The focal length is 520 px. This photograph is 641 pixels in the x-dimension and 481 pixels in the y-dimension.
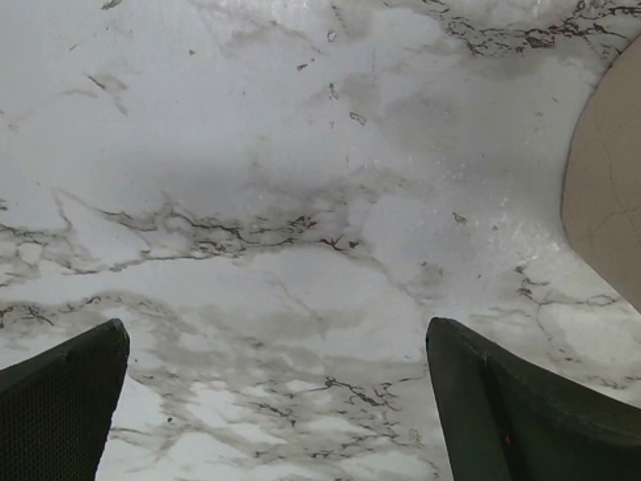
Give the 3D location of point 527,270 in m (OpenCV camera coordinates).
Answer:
(0.081, 0.012, 0.203)

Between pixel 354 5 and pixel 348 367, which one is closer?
pixel 354 5

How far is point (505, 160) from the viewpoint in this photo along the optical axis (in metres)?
0.188

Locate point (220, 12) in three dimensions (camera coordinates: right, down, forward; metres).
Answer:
(-0.033, -0.076, 0.173)

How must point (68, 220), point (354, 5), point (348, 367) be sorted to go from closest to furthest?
point (354, 5)
point (68, 220)
point (348, 367)

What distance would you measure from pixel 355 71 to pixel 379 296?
0.285ft

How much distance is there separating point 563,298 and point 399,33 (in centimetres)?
12.1

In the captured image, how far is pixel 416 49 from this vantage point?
176 millimetres

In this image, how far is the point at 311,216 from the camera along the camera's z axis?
0.647ft

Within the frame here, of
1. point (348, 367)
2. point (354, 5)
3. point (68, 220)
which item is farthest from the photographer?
point (348, 367)

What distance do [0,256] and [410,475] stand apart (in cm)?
20.9

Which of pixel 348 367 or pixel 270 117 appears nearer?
pixel 270 117

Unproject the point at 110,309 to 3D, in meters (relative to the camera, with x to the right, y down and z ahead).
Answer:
(-0.089, 0.030, 0.214)

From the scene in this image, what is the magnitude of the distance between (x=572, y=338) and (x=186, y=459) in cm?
18.4

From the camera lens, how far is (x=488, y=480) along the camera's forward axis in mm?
103

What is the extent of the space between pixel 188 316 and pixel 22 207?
0.256 ft

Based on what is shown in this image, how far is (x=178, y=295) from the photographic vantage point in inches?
8.29

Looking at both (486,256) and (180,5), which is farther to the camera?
(486,256)

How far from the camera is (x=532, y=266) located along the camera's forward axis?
0.203 meters

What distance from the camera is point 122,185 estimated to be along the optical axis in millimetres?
194

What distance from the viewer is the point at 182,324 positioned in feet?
0.707

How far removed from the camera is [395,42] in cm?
17.5

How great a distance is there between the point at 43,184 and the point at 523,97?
0.179 m
